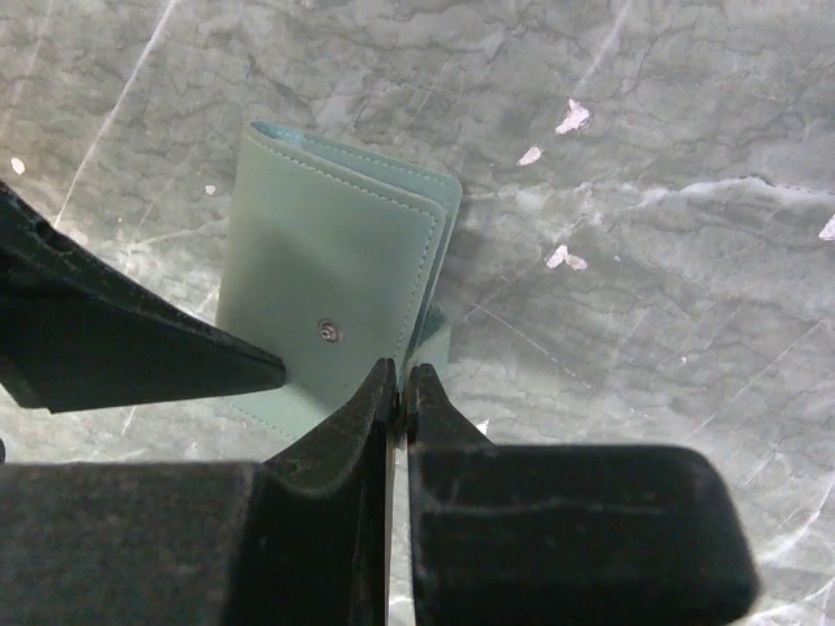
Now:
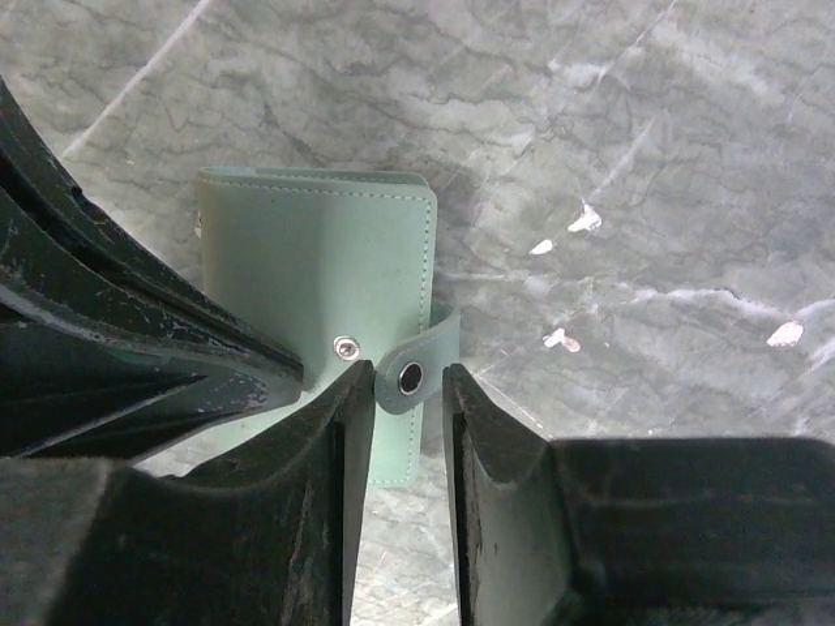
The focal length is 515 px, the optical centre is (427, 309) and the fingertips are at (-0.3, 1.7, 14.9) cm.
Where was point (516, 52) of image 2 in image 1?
out of view
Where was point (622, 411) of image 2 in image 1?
[647, 336]
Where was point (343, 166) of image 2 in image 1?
[324, 104]
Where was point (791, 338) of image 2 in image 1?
out of view
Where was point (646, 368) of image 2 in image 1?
[668, 282]
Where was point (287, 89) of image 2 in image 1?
[266, 36]
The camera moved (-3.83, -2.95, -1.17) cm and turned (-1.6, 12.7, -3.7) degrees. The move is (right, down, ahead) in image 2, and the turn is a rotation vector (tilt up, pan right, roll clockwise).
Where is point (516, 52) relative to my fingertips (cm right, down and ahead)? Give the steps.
Same point in image 1: out of view, so can't triangulate
Depth ≈ 15.3 cm
Right of the camera = (x - centre x) × depth / focal length = (516 - 427) × 15.3 / 515 = 2.6 cm
Down from the camera = (y - centre y) × depth / focal length = (52 - 309) × 15.3 / 515 = -7.6 cm
From the fingertips = (right, down, depth) - fingertips = (2.6, -7.6, 15.3) - (-0.3, 1.7, 14.9) = (2.9, -9.3, 0.4) cm
Between the fingers? no
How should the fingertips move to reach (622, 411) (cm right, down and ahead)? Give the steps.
Same point in image 1: (647, 336)
Lens distortion: small
Corrected for the turn = (647, 336) rotated by (1.6, -12.7, 3.7) degrees = (520, 330)
Shift in x = 520 - 622 = -102 px
Pixels from centre = 520 - 427 = 93 px
Depth = (focal length × move right - pixels from centre × move ahead) / shift = (515 × (-3.83) - 93 × (-1.17)) / (-102) = (-1972.45 - (-108.81)) / (-102) = -1863.64 / (-102) = 18.3 cm
Right of the camera = (x - centre x) × depth / focal length = (622 - 427) × 18.3 / 515 = 6.9 cm
Down from the camera = (y - centre y) × depth / focal length = (411 - 309) × 18.3 / 515 = 3.6 cm
From the fingertips = (right, down, depth) - fingertips = (6.9, 3.6, 18.3) - (-0.3, 1.7, 14.9) = (7.2, 1.9, 3.4) cm
Between the fingers? no
